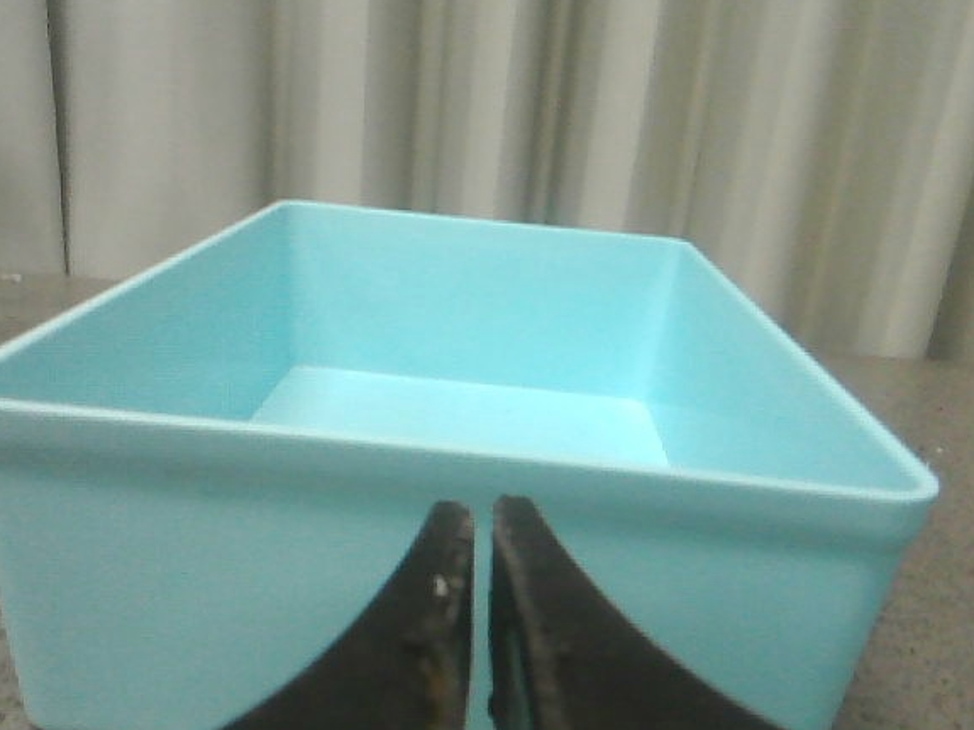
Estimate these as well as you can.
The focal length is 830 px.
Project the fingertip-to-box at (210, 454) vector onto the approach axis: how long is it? 7.9 centimeters
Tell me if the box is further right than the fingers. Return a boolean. False
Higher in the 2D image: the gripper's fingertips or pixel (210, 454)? Pixel (210, 454)
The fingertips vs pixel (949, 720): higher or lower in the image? Higher
